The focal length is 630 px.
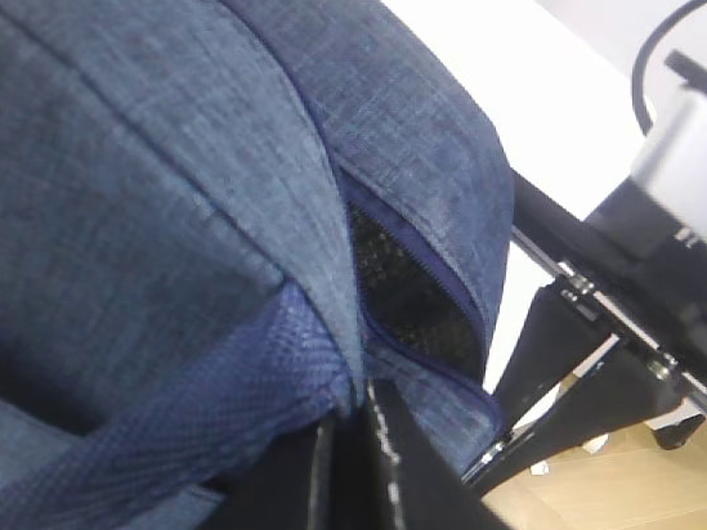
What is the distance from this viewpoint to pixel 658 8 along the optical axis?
780 mm

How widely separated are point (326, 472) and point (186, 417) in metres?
0.02

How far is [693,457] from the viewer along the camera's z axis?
143.7 cm

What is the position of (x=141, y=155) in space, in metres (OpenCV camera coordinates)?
(-0.028, -0.015, 0.084)

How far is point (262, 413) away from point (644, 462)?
148.0cm

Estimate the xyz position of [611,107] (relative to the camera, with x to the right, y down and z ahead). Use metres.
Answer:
(0.211, -0.130, 0.530)

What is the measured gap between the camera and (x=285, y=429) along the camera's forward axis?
0.09 metres

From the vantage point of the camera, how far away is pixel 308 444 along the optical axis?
0.08 meters

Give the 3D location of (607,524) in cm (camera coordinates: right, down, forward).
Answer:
(48.6, 49.8, 124.4)

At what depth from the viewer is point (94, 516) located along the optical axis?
0.08m

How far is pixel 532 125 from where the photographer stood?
506mm

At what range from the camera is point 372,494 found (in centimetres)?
8.9

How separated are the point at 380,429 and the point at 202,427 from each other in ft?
0.09

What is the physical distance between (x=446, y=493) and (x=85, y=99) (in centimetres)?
6.8

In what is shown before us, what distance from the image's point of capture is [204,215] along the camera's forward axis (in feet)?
0.28

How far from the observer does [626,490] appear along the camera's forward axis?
1.31 m

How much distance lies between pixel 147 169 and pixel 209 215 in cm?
1.0
